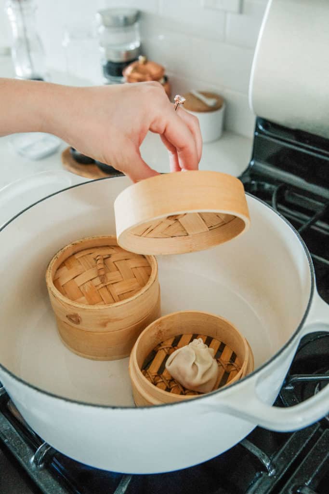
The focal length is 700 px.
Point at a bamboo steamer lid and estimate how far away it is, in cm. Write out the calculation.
Pixel: (180, 212)
Edge pixels: (115, 223), (245, 203)
Apparent size = √((245 - 115)² + (223 - 203)²) = 132 px
True size ≈ 10.2 cm
Distance from the camera = focal length · true size / apparent size = 700 · 10.2 / 132 = 54.1 cm
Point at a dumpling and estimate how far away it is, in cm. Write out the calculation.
Pixel: (193, 366)
Edge pixels: (176, 349), (214, 385)
Apparent size = √((214 - 176)² + (385 - 349)²) = 52 px
True size ≈ 4.2 cm
Distance from the camera = focal length · true size / apparent size = 700 · 4.2 / 52 = 56.5 cm
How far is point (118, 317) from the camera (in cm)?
59.8
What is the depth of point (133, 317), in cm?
60.7
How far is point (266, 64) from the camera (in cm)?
65.3
